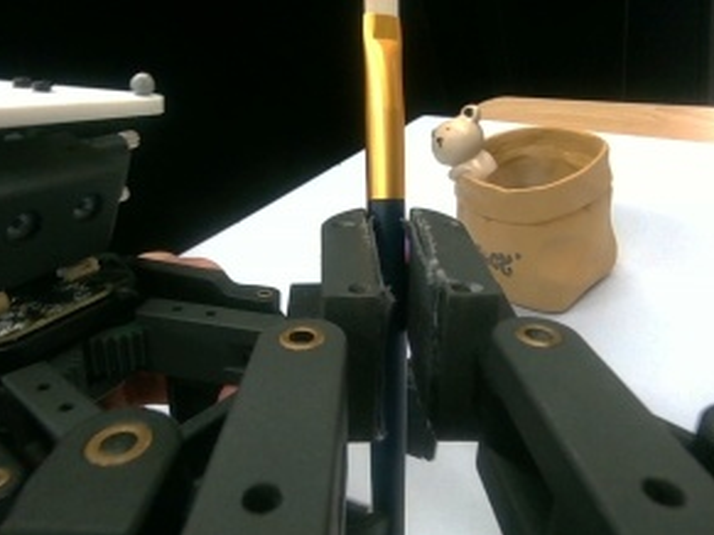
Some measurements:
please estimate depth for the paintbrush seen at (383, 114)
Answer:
Depth: 4.0 in.
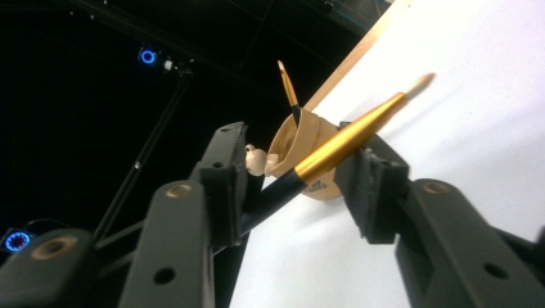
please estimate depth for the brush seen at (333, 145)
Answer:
Depth: 3.4 in.
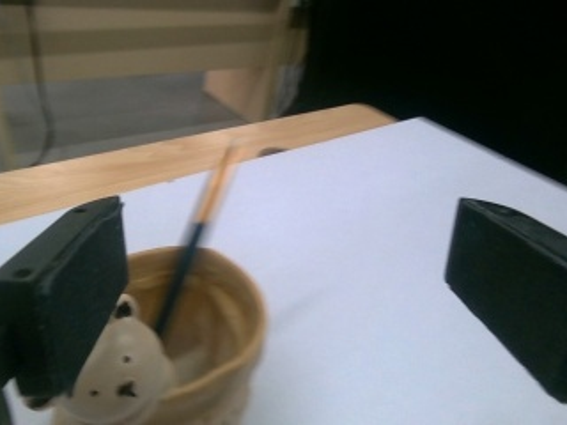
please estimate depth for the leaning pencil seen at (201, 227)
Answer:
Depth: 6.5 in.
